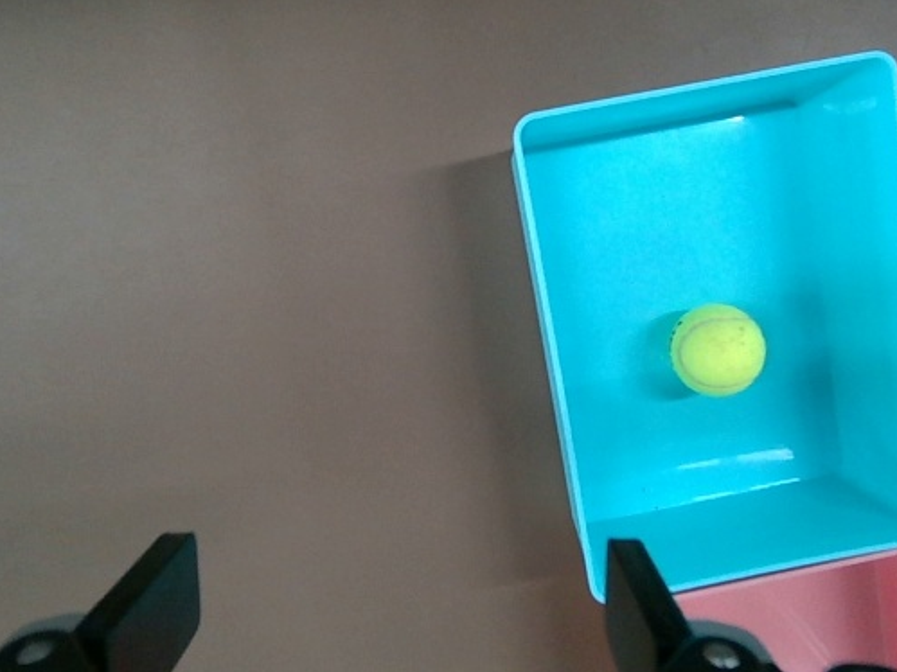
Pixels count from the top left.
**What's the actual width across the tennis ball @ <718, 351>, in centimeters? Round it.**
6

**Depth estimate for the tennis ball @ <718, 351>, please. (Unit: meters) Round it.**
0.47

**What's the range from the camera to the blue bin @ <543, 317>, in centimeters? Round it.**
45

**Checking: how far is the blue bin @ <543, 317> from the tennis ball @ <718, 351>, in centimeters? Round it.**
13

